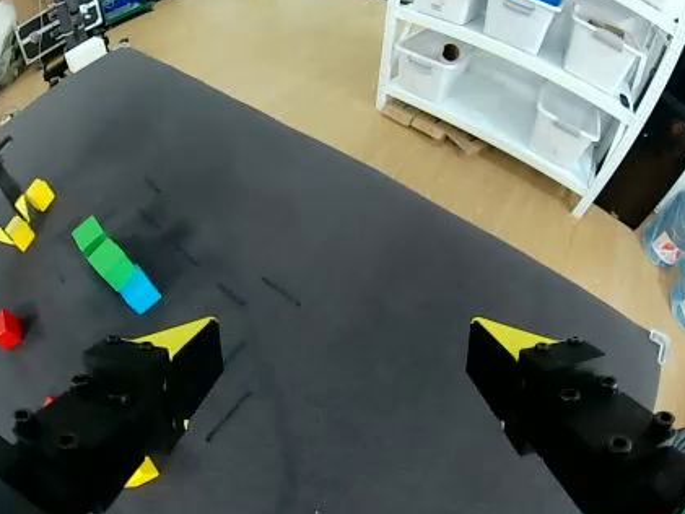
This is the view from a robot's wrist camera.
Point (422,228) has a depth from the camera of 35 centimeters.
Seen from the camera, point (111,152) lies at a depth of 40 centimeters.
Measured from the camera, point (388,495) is 22 centimeters away.
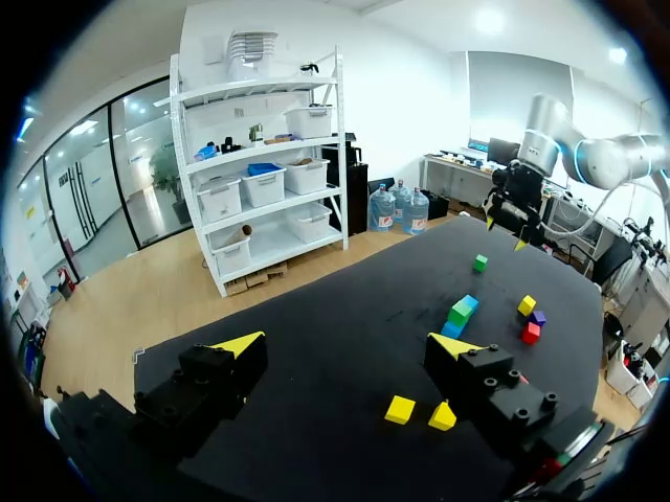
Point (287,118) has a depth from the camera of 138 centimeters.
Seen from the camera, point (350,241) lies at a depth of 205 centimeters.
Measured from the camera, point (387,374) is 30 centimeters away.
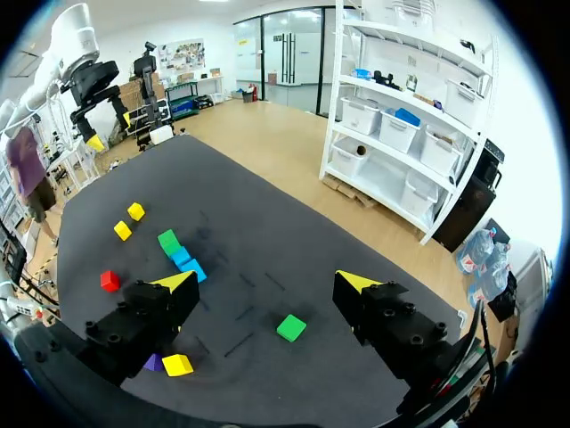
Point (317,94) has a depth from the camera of 281 centimeters.
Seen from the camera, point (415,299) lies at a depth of 25 centimeters.
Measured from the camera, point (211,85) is 319 centimeters away.
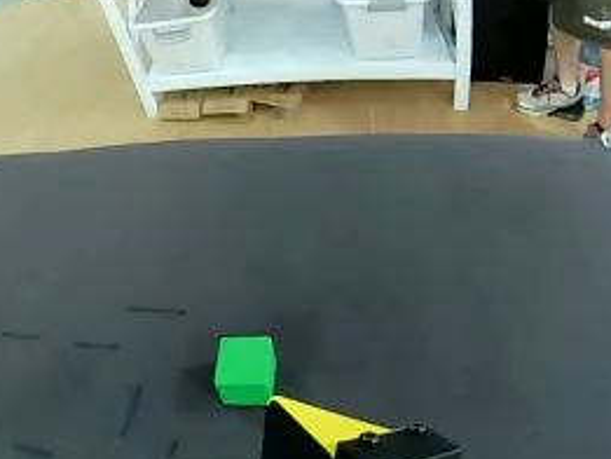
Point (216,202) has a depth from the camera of 39 centimeters.
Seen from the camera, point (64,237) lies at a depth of 38 centimeters.
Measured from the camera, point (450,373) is 29 centimeters away.
